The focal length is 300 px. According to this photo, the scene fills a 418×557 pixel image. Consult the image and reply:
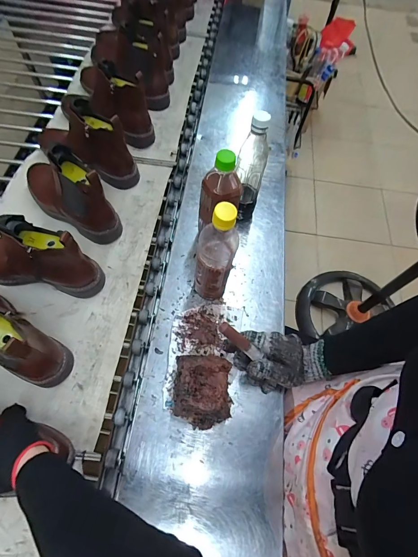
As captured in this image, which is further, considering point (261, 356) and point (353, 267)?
point (353, 267)

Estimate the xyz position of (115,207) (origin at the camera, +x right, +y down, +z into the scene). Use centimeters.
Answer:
(-20.6, -15.6, 65.9)

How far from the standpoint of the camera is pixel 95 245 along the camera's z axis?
0.620m

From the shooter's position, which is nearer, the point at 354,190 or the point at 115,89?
the point at 115,89

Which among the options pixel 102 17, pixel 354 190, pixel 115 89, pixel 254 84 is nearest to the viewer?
pixel 115 89

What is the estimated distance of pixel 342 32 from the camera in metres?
1.621

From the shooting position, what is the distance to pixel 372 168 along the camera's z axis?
1622 mm

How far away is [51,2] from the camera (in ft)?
3.682

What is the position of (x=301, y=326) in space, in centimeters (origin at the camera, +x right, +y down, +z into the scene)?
(41.0, 21.3, 133.6)

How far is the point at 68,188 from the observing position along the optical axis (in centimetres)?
52.6

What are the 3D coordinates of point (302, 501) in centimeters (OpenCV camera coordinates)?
(11.0, 26.0, 35.1)

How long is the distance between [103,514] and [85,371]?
0.261 m

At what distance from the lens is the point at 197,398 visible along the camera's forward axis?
1.329 feet

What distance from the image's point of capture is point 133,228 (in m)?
0.641

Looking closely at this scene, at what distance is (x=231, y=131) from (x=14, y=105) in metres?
0.601

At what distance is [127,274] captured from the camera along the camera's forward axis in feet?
1.961

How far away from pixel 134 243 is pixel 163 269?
82 mm

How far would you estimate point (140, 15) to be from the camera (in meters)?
0.763

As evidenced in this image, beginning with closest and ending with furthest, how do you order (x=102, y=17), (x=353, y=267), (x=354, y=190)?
(x=102, y=17) < (x=353, y=267) < (x=354, y=190)

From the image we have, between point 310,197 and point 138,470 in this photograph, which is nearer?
point 138,470

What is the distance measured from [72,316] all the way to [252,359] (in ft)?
1.090

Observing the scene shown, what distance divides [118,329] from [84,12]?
4.091ft

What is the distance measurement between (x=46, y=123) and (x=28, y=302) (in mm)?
528
